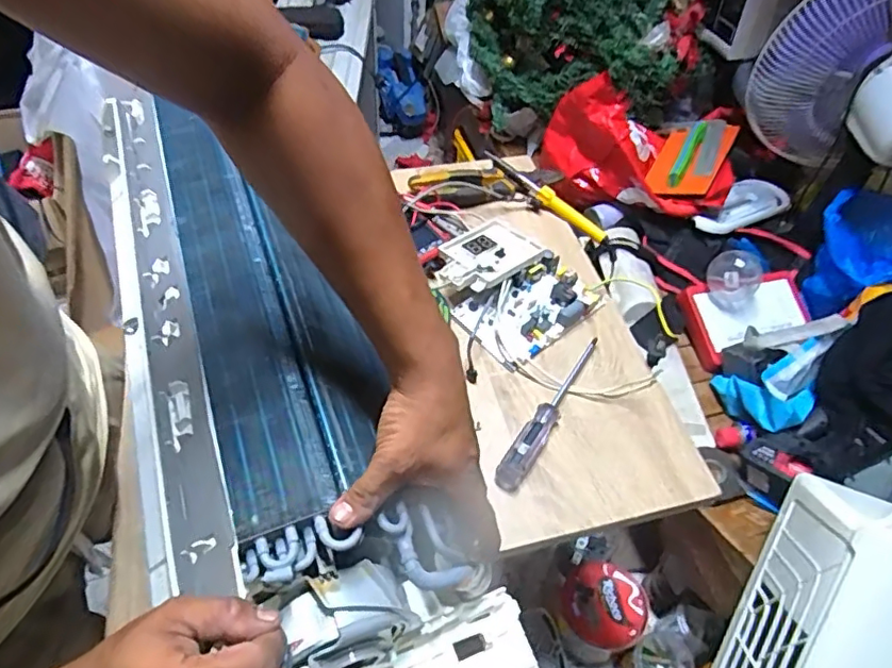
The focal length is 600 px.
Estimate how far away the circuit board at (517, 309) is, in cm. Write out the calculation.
Edges: (479, 342), (576, 273)
True size across the view ≈ 15.3 cm
Apparent size = √((576 - 479)² + (342 - 273)²) = 119 px
Distance = focal length · true size / apparent size = 600 · 15.3 / 119 = 77.1 cm
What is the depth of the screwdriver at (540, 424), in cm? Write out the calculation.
Edges: (597, 339), (499, 488)
True size across the view ≈ 20.0 cm
Apparent size = √((597 - 499)² + (488 - 339)²) = 178 px
Distance = focal length · true size / apparent size = 600 · 20.0 / 178 = 67.4 cm
